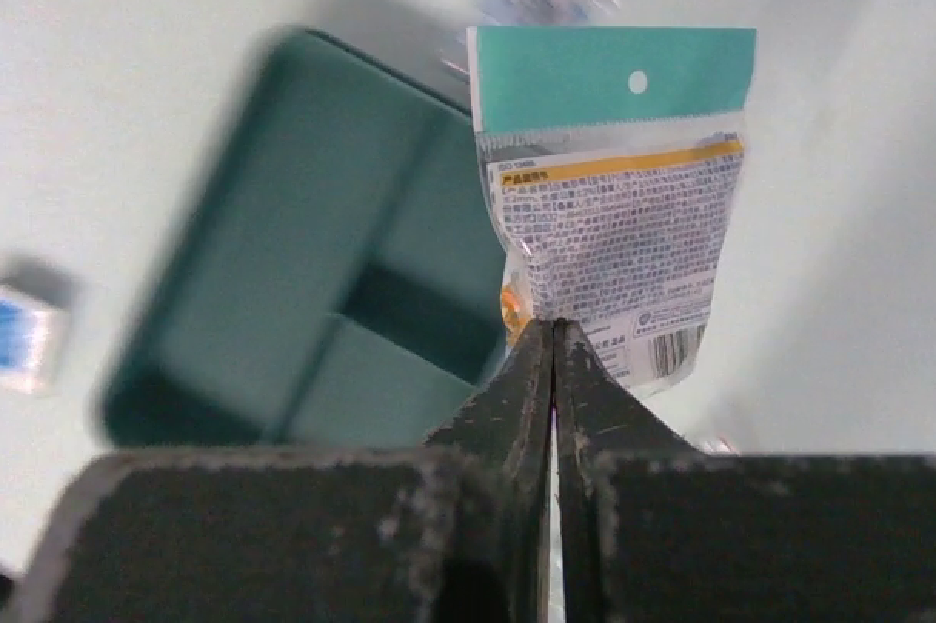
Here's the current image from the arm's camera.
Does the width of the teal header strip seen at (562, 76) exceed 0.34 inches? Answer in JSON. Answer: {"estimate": true}
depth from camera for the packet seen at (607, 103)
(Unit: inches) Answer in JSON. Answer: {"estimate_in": 5.8}
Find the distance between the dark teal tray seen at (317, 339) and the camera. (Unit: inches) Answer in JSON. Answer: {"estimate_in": 12.5}
